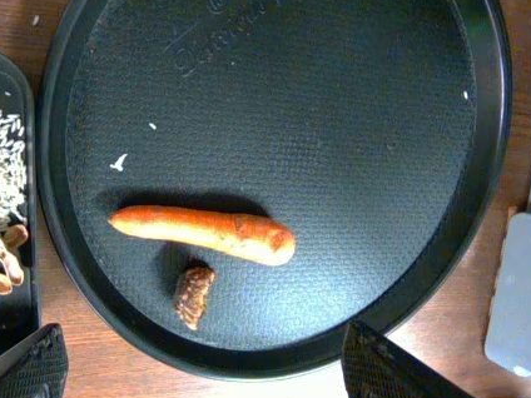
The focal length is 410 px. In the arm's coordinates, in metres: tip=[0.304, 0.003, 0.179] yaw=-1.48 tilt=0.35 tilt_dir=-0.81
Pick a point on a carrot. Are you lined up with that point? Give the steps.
Carrot: at (201, 234)
Spot straight below the gripper: (128, 186)
Gap right in the picture ≈ 0.043 m
Gap up in the picture ≈ -0.031 m
Picture right, in the arm's axes = (cos(yaw), sin(yaw)) = (cos(-1.48), sin(-1.48)) = (0.091, -0.996)
Picture up, in the arm's axes = (-sin(yaw), cos(yaw)) = (0.996, 0.091)
Move = gap right * picture right + gap up * picture up = 0.043 * (0.091, -0.996) + (-0.031) * (0.996, 0.091) = (-0.027, -0.046) m
Target = tip + move = (0.304, 0.003) + (-0.027, -0.046) = (0.277, -0.043) m
Length of the move = sqrt((-0.027)^2 + (-0.046)^2) = 0.053 m
Lined up (within 0.02 m)? 0.053 >= 0.02, so no
